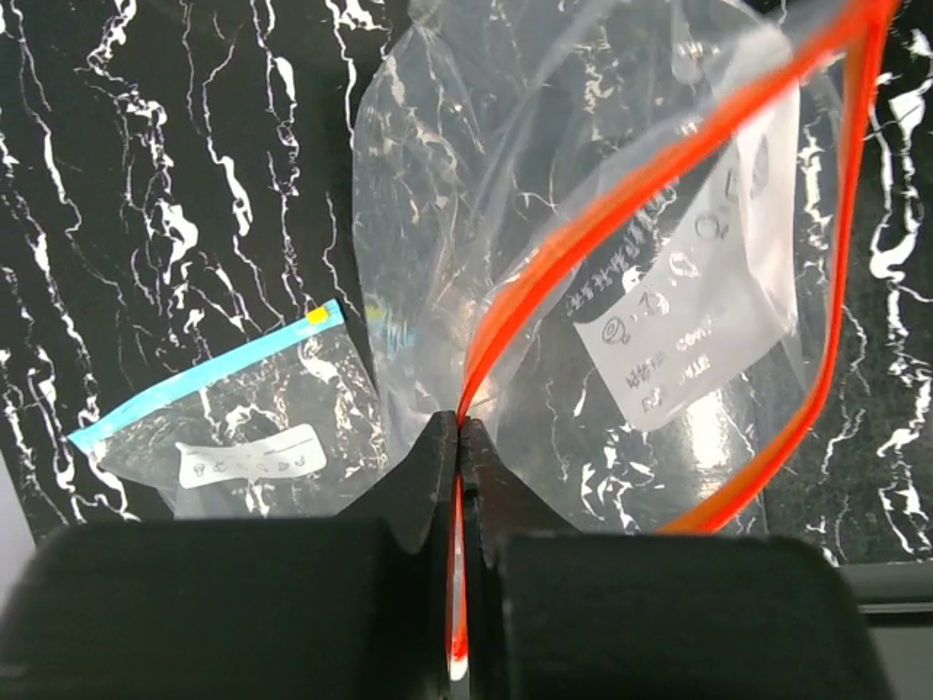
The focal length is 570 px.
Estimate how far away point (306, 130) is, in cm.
35.9
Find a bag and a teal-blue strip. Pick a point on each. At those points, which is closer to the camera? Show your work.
Bag: at (604, 188), depth ≈ 32.9 cm
Teal-blue strip: at (193, 379), depth ≈ 41.3 cm
Compare the depths: 32.9 < 41.3
Closer to the camera: bag
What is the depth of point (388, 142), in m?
0.349
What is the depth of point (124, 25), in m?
0.372
